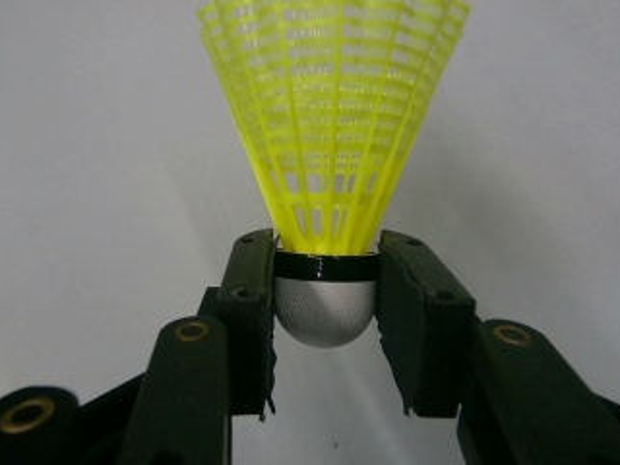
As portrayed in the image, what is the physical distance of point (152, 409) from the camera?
5.1 cm

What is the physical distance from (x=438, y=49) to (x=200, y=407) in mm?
69

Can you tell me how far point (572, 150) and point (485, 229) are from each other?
0.048 m

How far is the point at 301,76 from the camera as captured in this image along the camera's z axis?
0.071m

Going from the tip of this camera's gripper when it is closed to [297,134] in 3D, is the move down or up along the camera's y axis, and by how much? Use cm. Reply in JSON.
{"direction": "up", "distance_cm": 2.4}

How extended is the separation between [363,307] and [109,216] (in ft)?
0.443

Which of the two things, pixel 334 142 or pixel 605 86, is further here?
pixel 605 86

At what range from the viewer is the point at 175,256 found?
16.7cm

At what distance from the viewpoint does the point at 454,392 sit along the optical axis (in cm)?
7.5

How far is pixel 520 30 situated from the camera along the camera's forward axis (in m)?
0.189

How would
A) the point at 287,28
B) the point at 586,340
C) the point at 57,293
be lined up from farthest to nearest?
the point at 57,293, the point at 586,340, the point at 287,28

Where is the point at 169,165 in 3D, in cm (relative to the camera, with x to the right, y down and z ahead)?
(-6.2, -2.9, 18.2)

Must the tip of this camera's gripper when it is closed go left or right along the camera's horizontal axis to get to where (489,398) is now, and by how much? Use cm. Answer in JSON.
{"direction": "right", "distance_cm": 2.4}

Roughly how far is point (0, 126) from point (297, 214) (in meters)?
0.199

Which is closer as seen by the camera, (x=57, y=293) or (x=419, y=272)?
(x=419, y=272)

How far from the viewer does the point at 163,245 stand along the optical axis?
16.9 centimetres

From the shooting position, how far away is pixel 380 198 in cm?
8.1

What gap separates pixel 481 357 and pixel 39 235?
183mm

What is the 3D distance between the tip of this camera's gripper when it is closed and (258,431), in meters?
0.071

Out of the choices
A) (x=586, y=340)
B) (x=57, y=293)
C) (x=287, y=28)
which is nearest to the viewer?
(x=287, y=28)

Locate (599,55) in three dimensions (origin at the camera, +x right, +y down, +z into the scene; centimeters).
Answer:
(12.0, -7.3, 18.1)

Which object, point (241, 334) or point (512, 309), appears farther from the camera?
point (512, 309)

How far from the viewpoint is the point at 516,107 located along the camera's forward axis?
6.91 inches

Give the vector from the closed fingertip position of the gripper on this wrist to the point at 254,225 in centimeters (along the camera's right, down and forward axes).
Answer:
(-2.4, -0.9, 5.6)

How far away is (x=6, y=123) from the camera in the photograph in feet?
0.652

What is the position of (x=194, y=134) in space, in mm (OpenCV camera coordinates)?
(-52, -44, 186)

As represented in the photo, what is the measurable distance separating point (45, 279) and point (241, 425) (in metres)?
0.102
